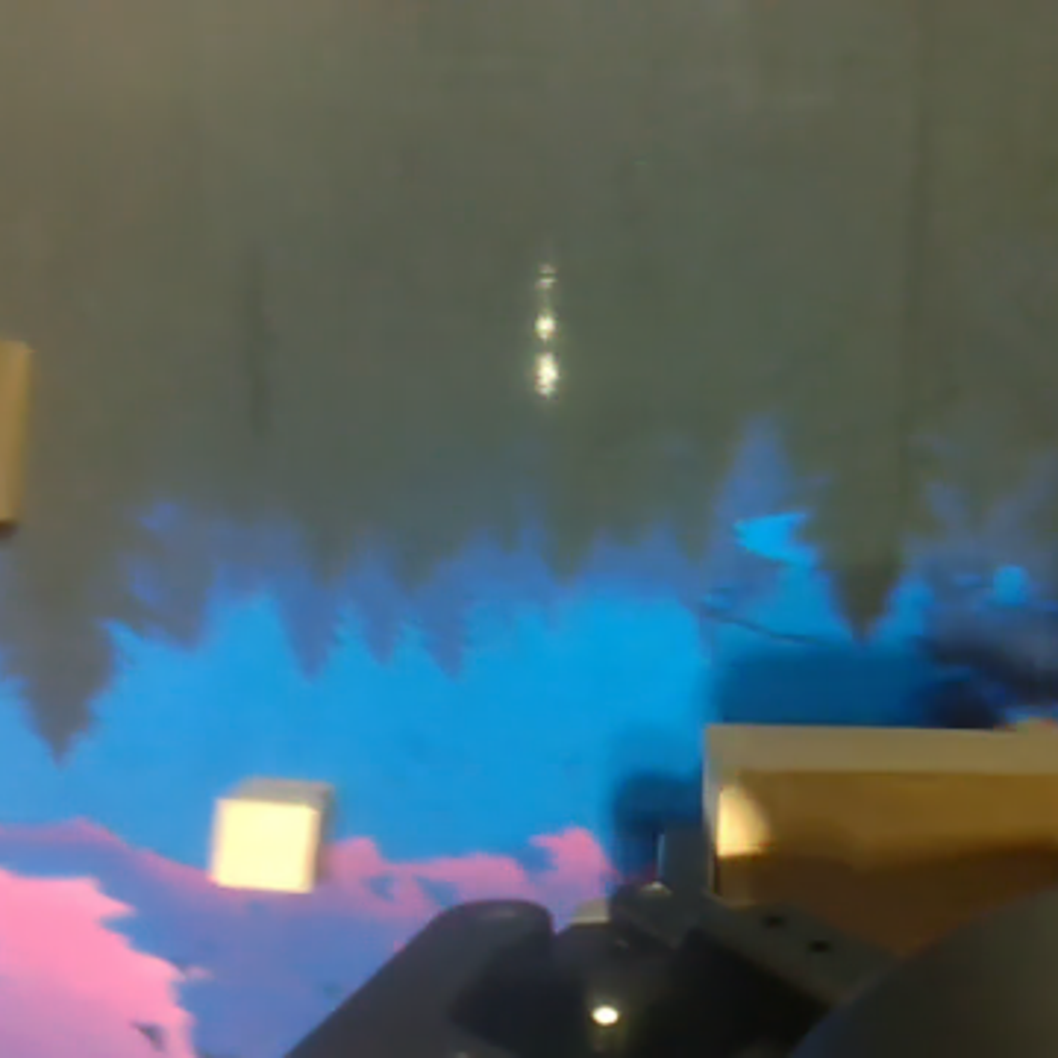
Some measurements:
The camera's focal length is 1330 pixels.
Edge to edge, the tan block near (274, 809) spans 3.5 centimeters.
